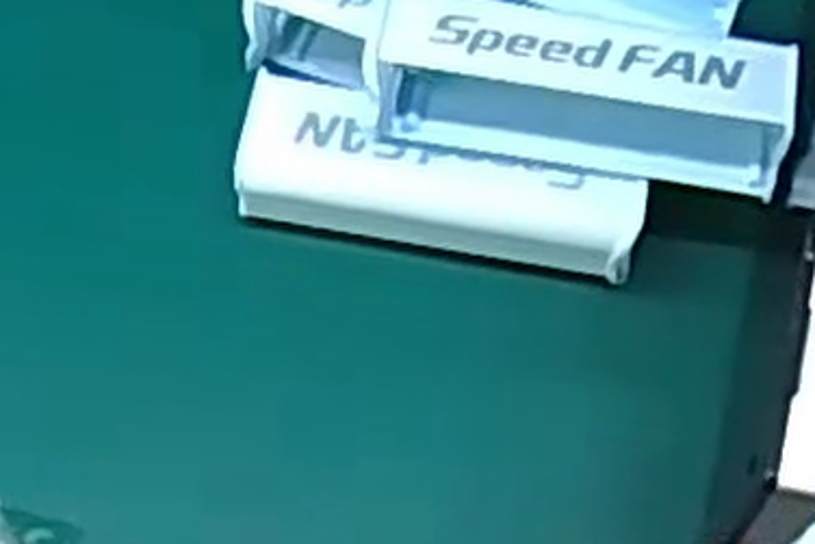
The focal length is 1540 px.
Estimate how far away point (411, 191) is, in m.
0.38
